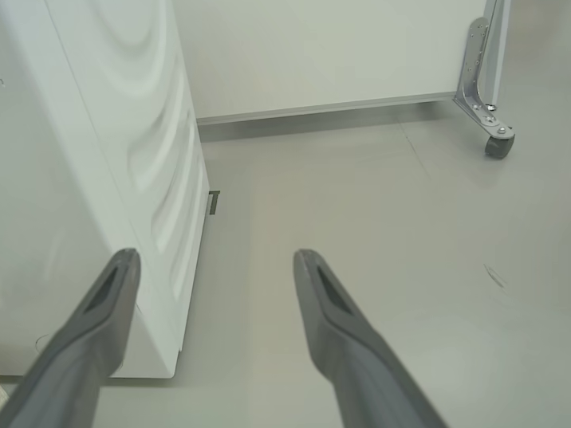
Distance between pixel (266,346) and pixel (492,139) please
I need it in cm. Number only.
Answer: 64.9
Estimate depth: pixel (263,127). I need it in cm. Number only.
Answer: 115.4
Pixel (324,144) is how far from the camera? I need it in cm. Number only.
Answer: 104.0
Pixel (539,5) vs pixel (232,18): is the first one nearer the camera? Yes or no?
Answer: No.
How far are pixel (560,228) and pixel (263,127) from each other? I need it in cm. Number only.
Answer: 71.2
